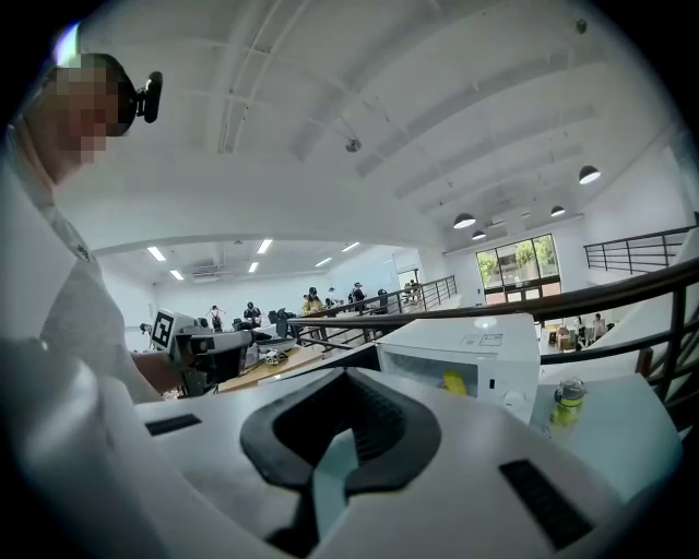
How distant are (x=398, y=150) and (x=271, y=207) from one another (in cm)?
249.3

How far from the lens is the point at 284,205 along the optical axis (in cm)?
216.5

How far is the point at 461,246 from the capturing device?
17.728ft

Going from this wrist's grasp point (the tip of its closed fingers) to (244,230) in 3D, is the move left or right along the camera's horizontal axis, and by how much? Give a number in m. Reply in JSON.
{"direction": "left", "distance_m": 1.291}

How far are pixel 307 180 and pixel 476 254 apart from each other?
20.570 feet

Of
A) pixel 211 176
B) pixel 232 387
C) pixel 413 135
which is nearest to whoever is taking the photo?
pixel 232 387

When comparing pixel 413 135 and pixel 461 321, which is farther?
pixel 413 135

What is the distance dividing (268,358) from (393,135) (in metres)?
3.649

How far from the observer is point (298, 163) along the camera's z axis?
2356 millimetres

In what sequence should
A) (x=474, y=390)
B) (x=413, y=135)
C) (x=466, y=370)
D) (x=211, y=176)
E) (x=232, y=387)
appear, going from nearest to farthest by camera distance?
(x=474, y=390), (x=466, y=370), (x=232, y=387), (x=211, y=176), (x=413, y=135)

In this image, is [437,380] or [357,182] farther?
[357,182]

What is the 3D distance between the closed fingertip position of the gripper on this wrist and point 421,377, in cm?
59.2

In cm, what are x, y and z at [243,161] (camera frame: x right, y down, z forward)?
(-149.9, -172.8, 178.2)

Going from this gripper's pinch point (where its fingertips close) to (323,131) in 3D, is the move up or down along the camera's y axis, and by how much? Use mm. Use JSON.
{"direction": "up", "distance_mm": 2177}

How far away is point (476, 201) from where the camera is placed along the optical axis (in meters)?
4.071

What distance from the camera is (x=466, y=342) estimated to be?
0.316 metres

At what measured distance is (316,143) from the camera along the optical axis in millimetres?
1997

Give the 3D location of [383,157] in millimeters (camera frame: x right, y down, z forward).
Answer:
(666, -2397, 2679)

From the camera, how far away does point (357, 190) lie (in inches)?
125.20

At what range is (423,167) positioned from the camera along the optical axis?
3105 mm

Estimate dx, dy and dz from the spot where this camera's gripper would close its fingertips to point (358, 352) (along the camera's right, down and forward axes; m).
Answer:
(0.035, 0.149, 0.354)

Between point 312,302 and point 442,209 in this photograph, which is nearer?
point 312,302

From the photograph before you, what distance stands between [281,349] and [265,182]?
7.258 ft

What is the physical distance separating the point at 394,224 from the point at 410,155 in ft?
5.207

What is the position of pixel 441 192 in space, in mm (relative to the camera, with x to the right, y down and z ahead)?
(2524, -2461, 3823)

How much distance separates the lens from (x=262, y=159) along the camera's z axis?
77.33 inches

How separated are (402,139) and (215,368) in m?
3.666
